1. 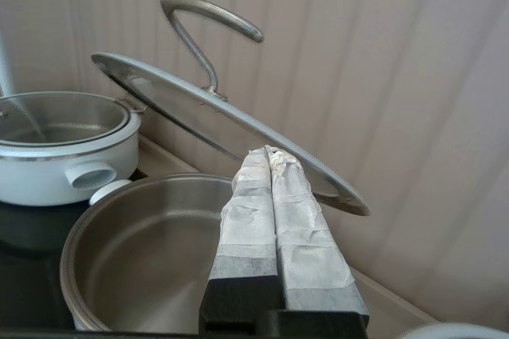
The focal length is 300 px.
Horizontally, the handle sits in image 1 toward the left.
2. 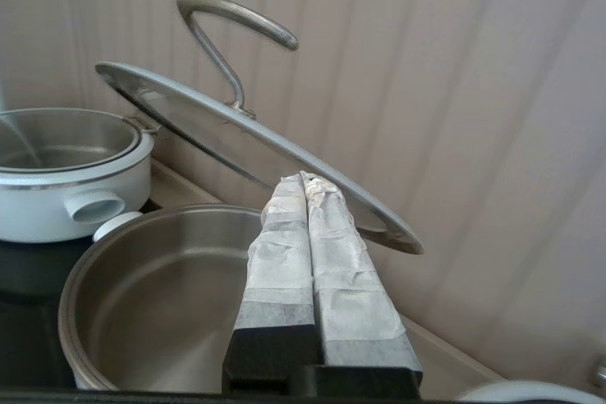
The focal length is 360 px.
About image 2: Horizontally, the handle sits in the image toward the left.
